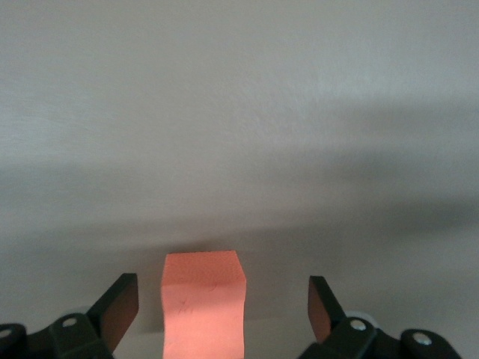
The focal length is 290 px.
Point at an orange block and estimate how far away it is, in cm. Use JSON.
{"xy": [203, 283], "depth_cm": 19.4}
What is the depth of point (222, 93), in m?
0.236
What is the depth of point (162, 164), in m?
0.235
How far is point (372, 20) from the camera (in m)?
0.249
